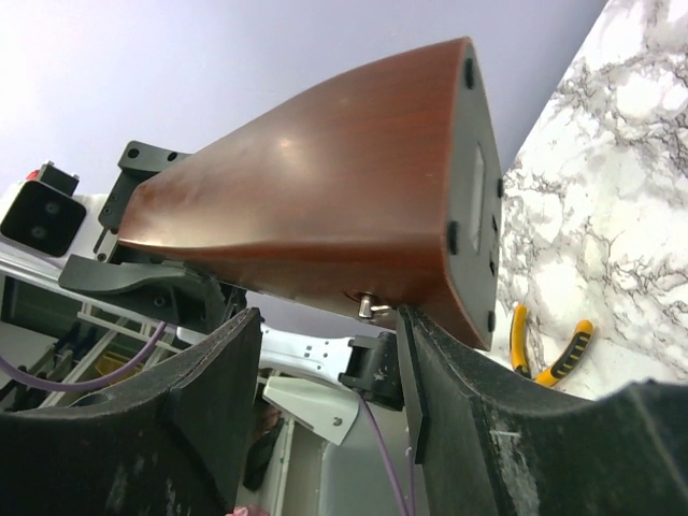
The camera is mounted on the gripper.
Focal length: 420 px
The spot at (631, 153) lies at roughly 42.1 cm from the camera.
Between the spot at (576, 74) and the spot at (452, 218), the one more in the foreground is the spot at (452, 218).
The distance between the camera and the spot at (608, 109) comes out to 48.4 cm.
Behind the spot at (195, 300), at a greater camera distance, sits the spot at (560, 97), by 35.3 cm.
